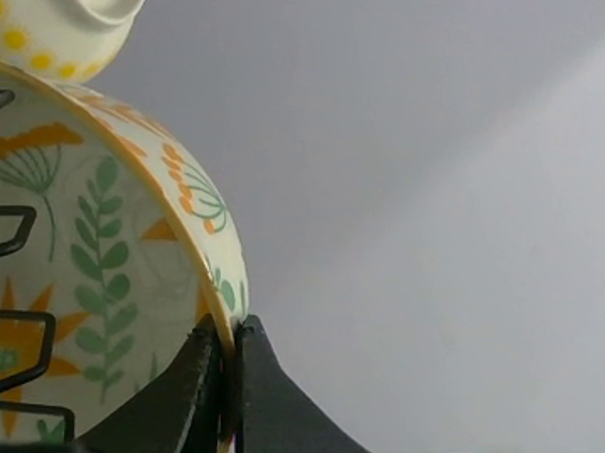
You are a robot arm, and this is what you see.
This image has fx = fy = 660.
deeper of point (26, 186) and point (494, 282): Point (494, 282)
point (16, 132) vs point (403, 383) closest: Point (16, 132)
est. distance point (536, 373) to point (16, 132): 94.0 centimeters
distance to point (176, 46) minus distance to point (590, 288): -19.2 centimeters
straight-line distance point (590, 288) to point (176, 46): 66.5 centimeters
